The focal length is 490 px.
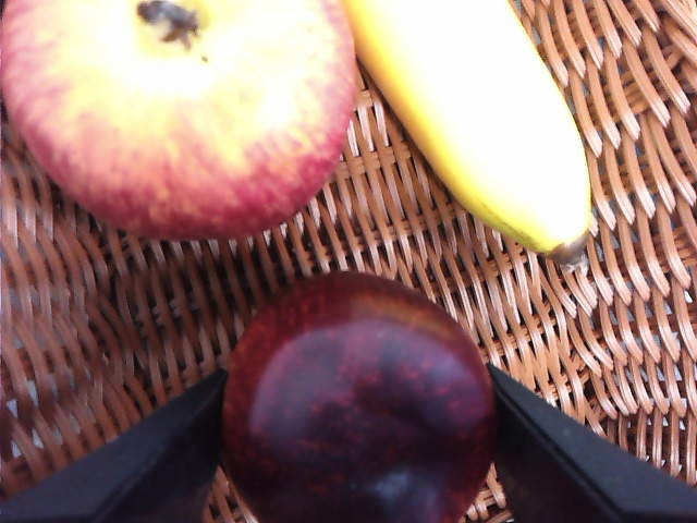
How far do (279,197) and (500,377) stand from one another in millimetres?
63

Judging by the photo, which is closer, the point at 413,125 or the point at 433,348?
the point at 433,348

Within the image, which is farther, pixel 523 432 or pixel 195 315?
pixel 195 315

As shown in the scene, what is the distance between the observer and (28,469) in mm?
105

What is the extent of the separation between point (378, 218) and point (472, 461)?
0.08m

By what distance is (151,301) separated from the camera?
145mm

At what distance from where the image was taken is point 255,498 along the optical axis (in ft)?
0.30

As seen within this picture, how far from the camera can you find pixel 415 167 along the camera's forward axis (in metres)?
0.16

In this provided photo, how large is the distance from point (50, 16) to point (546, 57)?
0.12 m

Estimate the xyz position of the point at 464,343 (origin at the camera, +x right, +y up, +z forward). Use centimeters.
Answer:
(2.2, -1.7, 10.2)

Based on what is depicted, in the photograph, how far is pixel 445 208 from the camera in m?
0.16

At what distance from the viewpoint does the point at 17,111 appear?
87mm

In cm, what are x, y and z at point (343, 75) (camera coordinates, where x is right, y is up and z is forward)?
(-0.3, 3.8, 10.1)

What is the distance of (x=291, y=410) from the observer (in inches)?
3.56

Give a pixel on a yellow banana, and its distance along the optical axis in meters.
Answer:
[469, 120], 0.121 meters

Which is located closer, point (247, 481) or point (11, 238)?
point (247, 481)

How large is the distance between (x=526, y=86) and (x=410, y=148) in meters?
0.04

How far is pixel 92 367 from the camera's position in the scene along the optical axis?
0.13 m

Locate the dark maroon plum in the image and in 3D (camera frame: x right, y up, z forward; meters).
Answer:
(359, 402), at (0.001, -0.026, 0.091)

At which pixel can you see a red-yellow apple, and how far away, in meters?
[174, 108], 0.085 meters
